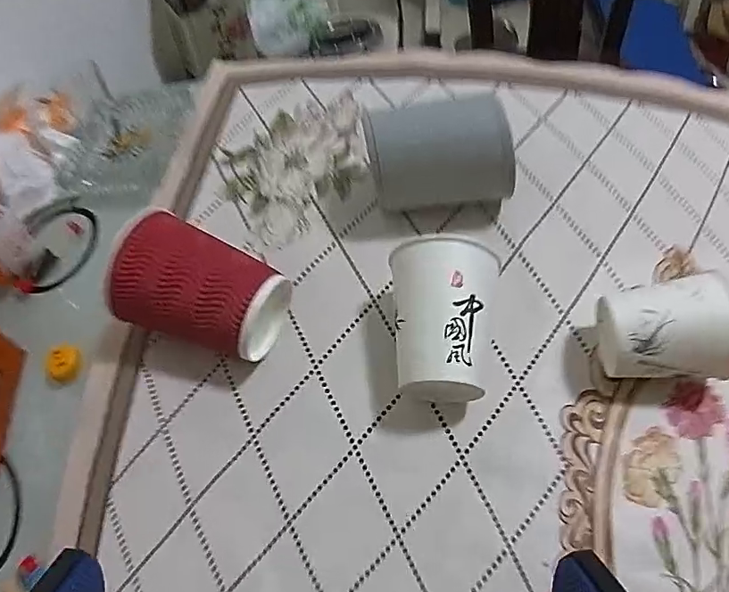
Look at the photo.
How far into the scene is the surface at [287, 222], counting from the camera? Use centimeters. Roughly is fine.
44

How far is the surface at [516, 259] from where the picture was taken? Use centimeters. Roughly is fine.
40

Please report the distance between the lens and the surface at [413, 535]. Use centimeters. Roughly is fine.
31

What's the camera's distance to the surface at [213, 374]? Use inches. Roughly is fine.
15

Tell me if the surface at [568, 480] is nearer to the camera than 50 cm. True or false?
True.

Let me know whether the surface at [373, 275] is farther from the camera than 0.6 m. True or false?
False.

